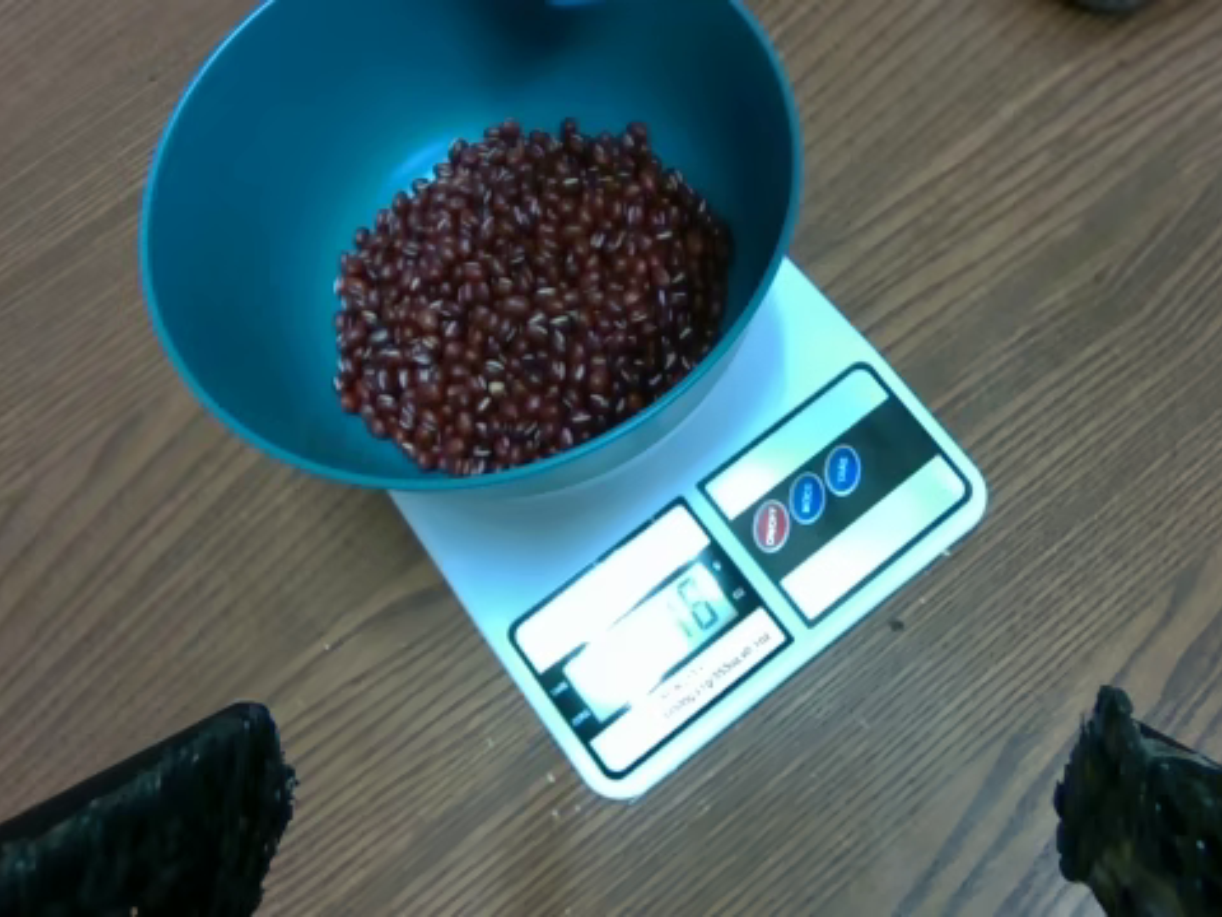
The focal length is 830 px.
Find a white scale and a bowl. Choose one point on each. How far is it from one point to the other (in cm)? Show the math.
White scale: pixel (655, 584), depth: about 25.4 cm
Bowl: pixel (334, 98), depth: about 25.0 cm
Gap across the image: about 17.7 cm
Depth gap = 25.4 - 25.0 = 0.4 cm
Straight-line distance = sqrt(gap across the image^2 + depth gap^2) = sqrt(17.7^2 + 0.4^2) = 17.7 cm
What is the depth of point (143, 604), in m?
0.283
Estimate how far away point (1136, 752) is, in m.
0.085
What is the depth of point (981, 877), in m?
0.238
